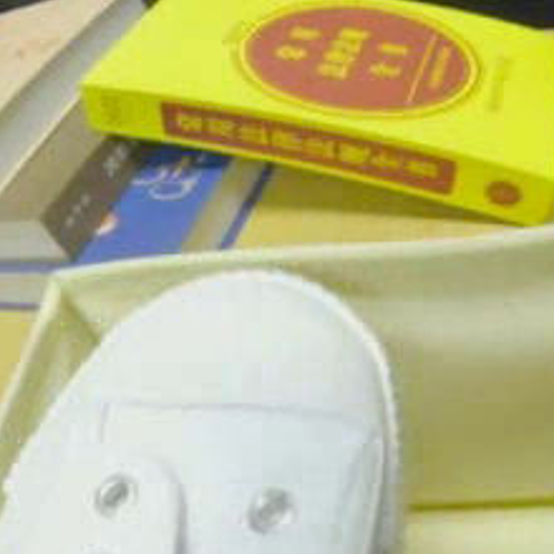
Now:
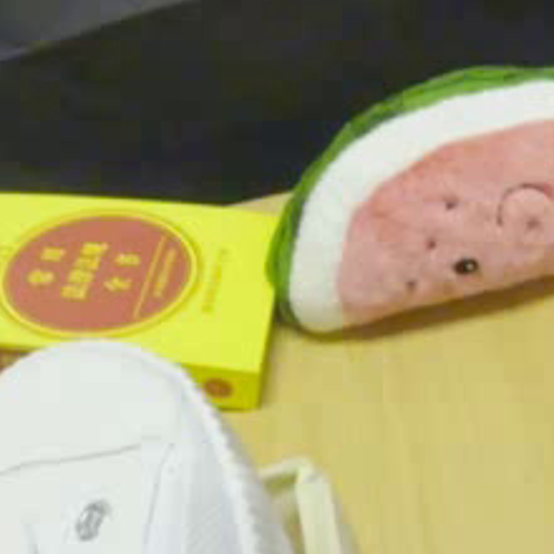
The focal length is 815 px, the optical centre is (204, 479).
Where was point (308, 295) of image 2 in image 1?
out of view
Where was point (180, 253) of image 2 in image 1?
[455, 53]
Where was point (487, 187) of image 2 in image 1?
out of view
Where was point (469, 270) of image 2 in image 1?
out of view
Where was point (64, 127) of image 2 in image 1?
out of view
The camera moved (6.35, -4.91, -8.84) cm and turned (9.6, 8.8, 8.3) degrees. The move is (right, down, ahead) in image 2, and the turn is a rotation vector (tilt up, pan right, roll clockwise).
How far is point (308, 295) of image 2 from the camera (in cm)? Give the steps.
Match in image 1: out of view, so can't triangulate
Estimated depth ≈ 49.3 cm
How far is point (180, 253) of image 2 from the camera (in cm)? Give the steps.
Match in image 1: (455, 53)
Lens distortion: too large to triangulate
Estimated depth ≈ 53.3 cm
